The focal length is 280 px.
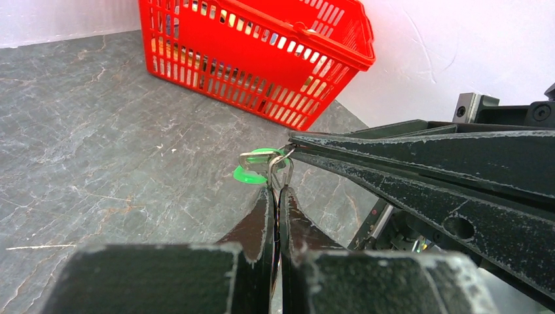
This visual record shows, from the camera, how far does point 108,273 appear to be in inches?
1.24

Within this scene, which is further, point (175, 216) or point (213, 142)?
point (213, 142)

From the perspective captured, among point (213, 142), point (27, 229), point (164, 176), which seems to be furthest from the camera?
point (213, 142)

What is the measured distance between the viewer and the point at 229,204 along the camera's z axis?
493 mm

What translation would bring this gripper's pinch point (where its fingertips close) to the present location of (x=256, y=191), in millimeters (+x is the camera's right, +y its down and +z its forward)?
(-46, 44, 379)

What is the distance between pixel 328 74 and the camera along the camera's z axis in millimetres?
540

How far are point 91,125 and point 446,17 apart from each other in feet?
2.530

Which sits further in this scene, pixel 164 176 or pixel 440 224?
pixel 164 176

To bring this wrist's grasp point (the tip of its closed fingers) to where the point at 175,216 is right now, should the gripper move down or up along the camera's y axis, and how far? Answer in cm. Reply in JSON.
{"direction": "down", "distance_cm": 7.4}

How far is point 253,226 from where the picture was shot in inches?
3.57

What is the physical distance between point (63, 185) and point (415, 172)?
1.570 ft

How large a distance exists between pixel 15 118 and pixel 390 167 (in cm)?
57.5

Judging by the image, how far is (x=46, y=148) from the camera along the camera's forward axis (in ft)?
1.419

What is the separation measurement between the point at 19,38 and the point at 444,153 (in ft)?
2.424

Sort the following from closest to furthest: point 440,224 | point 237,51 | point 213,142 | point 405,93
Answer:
point 440,224 < point 237,51 < point 213,142 < point 405,93

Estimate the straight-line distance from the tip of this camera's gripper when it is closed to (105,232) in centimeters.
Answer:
35.5

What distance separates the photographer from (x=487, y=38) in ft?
2.022

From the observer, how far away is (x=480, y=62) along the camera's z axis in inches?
25.32

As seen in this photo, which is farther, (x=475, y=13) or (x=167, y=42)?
(x=475, y=13)

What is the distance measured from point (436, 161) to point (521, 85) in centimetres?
71.7

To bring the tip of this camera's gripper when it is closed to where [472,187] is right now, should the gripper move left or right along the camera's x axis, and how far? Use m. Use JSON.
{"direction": "right", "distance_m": 0.068}

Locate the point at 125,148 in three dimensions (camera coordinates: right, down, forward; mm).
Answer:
(-269, -15, 482)

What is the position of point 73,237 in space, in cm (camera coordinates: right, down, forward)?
(-27.8, 10.7, 37.3)

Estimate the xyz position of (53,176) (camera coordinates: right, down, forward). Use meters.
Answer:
(-0.335, 0.028, 0.411)

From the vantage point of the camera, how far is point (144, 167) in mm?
474

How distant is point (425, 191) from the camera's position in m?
0.106

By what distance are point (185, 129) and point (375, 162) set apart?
0.500 meters
